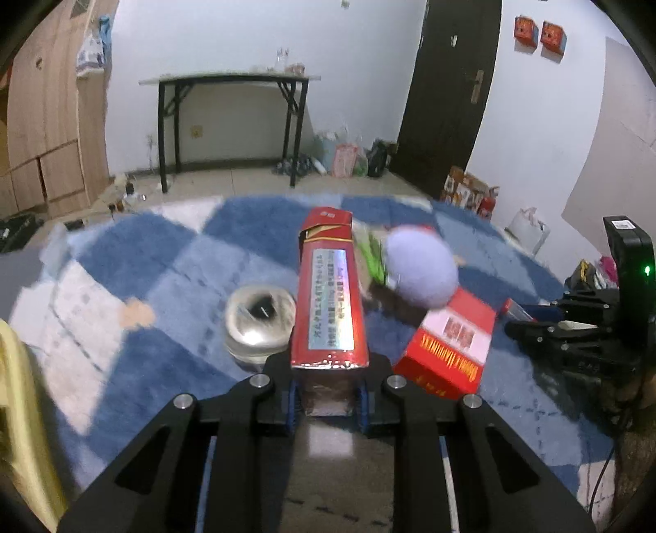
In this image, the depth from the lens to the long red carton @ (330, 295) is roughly 9.3 centimeters.
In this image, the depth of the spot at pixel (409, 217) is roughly 29.8 centimeters.
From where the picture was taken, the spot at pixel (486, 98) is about 110.8 centimeters away.
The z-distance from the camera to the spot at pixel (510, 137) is 106.3 centimeters.
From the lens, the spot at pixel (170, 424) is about 5.3 centimeters away.
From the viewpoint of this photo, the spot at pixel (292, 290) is 18.6 centimeters away.
